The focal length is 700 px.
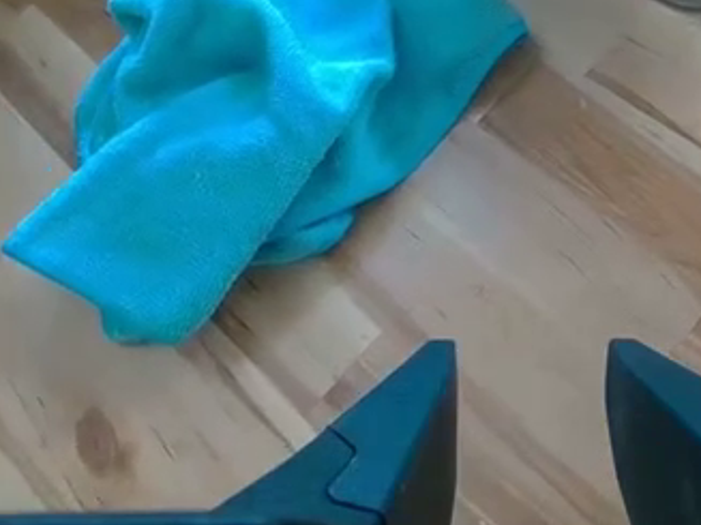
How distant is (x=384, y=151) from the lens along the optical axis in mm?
286

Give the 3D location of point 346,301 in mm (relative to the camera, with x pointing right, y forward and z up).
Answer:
(0, 282, -15)

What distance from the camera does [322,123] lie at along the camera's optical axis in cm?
25.9

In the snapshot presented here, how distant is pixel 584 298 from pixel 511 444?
0.193 feet

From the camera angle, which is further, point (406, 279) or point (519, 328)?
point (406, 279)

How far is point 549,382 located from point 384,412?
179 millimetres

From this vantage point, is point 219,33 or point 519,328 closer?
point 519,328

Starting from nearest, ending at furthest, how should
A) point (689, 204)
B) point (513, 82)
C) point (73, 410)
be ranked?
point (689, 204)
point (513, 82)
point (73, 410)

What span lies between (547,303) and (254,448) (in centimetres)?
12.4

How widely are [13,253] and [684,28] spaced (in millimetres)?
281

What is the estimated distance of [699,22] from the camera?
26.4 centimetres

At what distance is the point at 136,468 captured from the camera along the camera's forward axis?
292mm

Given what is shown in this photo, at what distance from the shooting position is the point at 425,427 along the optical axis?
0.07m

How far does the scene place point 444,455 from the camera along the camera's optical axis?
0.09 metres

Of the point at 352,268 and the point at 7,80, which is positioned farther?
the point at 7,80

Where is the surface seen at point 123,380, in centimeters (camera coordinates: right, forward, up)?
(-9.1, 30.8, -4.8)

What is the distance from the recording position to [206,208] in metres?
0.27

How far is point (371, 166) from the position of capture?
0.928 ft

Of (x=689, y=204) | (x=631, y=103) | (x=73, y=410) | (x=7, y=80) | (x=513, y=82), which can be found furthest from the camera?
(x=7, y=80)

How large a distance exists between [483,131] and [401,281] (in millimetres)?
71

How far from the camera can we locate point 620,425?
9.3 centimetres

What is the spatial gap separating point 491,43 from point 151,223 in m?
0.15

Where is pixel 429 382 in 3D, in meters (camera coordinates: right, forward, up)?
(0.010, 0.087, -0.015)
